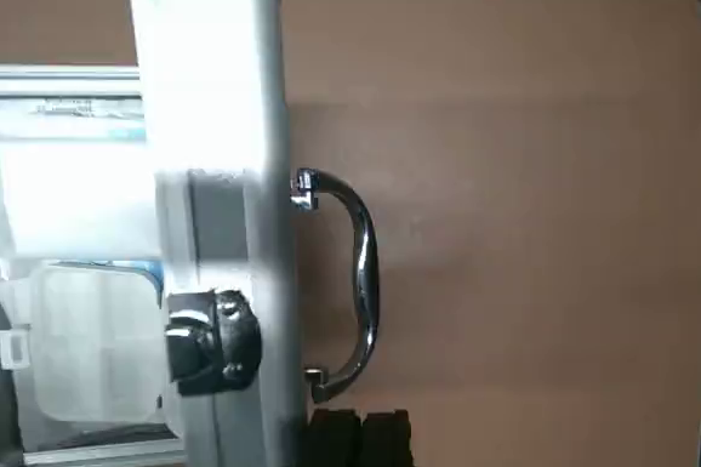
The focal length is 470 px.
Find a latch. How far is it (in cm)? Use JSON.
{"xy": [211, 341], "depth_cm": 14.3}
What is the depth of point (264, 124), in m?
0.139
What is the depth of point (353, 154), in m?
0.413
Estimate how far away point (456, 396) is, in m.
0.464
